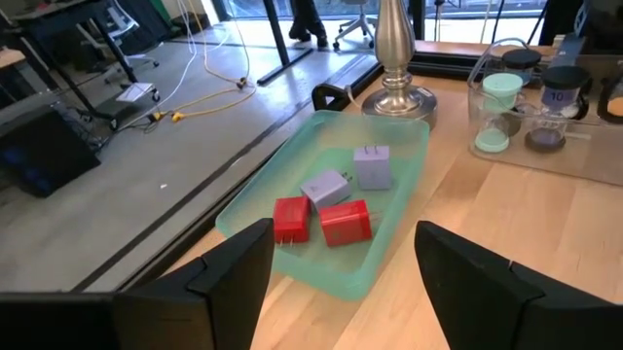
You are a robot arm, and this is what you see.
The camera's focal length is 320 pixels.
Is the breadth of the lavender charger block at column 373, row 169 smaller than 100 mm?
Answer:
Yep.
